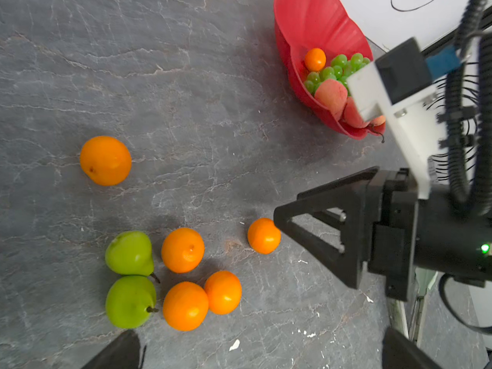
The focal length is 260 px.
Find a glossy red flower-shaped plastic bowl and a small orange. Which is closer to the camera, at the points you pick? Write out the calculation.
Glossy red flower-shaped plastic bowl: at (312, 21), depth ≈ 43.4 cm
Small orange: at (105, 158), depth ≈ 18.1 cm
Depths: 18.1 < 43.4
Answer: small orange
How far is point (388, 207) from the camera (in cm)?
16.1
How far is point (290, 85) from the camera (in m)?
0.38
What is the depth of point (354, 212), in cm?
16.5
